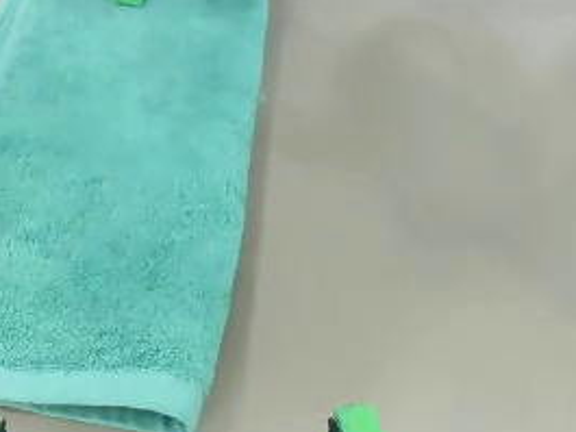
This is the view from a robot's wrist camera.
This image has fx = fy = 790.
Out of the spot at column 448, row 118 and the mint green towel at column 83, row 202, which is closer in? the mint green towel at column 83, row 202
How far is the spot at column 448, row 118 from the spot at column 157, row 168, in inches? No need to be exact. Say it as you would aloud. seven inches
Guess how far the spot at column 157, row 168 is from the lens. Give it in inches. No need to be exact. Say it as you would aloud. seventeen inches
